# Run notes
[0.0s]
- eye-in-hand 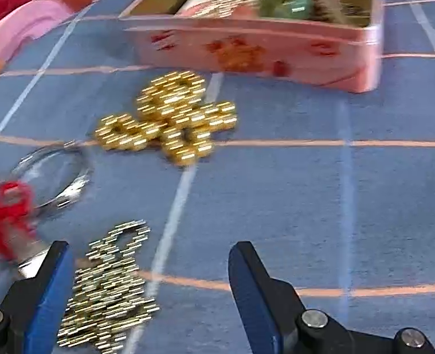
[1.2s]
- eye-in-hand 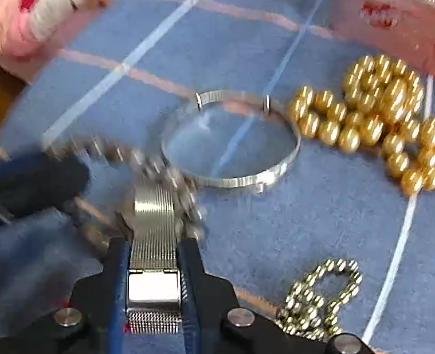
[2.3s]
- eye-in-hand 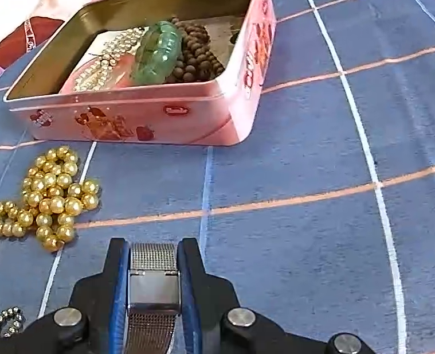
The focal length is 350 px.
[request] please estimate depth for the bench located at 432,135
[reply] It's about 16.7 cm away.
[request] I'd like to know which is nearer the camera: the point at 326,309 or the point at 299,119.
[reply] The point at 326,309, I think.
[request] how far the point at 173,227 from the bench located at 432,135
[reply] approx 15.2 cm
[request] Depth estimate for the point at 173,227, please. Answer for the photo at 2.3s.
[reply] Somewhere near 18.6 cm.
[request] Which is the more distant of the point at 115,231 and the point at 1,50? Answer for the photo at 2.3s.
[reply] That's the point at 1,50.
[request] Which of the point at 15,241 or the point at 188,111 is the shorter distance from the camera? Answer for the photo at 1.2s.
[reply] That would be the point at 15,241.
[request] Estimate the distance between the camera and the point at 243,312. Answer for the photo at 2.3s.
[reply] Around 8.3 cm.
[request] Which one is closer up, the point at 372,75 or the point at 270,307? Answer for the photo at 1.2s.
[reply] The point at 270,307 is nearer.
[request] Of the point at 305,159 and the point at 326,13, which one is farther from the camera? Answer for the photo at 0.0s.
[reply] The point at 326,13 sits farther back.
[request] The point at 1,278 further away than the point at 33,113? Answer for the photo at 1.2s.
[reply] no
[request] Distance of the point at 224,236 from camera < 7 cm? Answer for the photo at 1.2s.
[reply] no
